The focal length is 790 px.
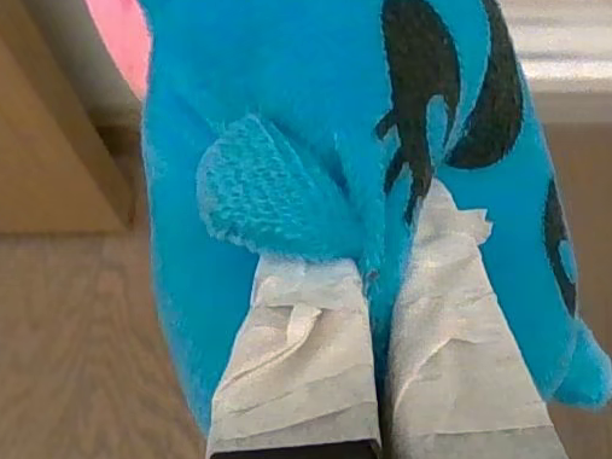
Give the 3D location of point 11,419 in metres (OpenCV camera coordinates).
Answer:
(-0.263, 0.170, 0.692)

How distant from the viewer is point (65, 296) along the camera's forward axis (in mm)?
735

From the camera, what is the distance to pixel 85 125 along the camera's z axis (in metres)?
0.619

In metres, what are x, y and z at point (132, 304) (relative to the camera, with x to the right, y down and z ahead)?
(-0.163, 0.071, 0.729)

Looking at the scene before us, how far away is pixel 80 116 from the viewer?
1.990ft

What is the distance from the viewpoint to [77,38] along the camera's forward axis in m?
0.641

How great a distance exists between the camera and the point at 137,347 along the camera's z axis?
0.712 meters

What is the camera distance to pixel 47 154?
0.595 meters

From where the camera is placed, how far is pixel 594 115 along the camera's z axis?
769 millimetres

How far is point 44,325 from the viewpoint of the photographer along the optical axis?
72.5cm

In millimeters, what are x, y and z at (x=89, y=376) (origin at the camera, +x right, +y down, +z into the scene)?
(-196, 133, 704)

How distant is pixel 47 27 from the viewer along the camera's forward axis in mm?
629
